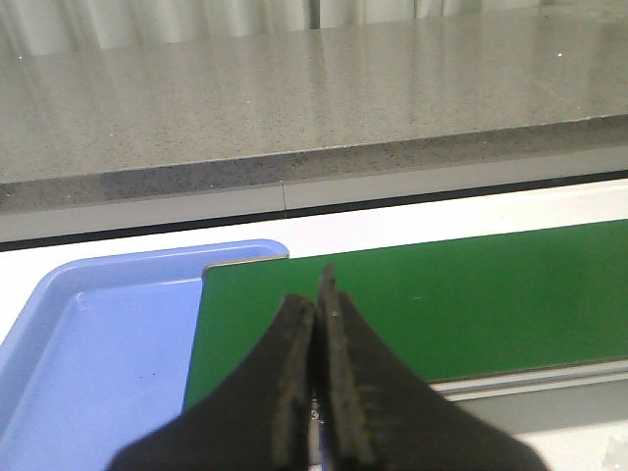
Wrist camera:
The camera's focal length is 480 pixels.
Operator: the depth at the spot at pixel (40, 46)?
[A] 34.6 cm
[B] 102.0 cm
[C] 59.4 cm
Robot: [B]
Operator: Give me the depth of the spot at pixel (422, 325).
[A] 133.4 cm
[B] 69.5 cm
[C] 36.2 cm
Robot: [C]
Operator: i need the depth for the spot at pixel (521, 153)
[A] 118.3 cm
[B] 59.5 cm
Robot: [B]
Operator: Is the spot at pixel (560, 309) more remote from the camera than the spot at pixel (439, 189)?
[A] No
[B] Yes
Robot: [A]
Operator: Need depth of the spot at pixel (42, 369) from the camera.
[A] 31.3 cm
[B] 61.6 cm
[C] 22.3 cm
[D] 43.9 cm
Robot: [D]
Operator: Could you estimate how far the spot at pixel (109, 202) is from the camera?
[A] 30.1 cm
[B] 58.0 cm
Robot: [B]
